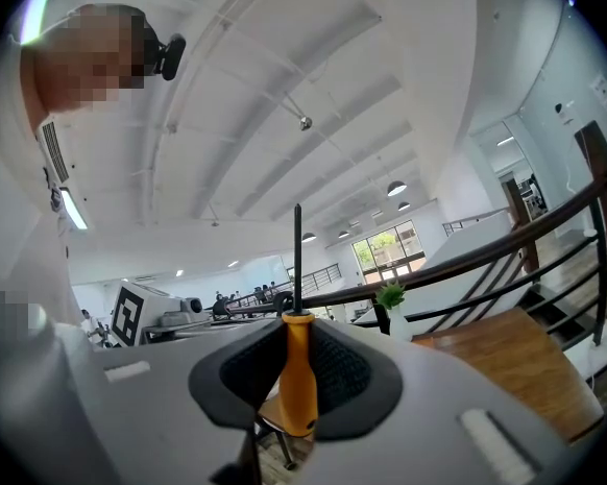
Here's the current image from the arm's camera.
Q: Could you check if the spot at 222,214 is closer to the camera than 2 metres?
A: no
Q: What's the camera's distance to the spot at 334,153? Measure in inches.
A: about 152.7 inches
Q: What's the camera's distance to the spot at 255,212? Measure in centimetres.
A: about 542.2 centimetres
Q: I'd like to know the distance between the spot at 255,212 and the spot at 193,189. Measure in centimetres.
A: about 240.2 centimetres
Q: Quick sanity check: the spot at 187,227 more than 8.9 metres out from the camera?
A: no
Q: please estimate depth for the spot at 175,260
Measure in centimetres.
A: about 396.7 centimetres
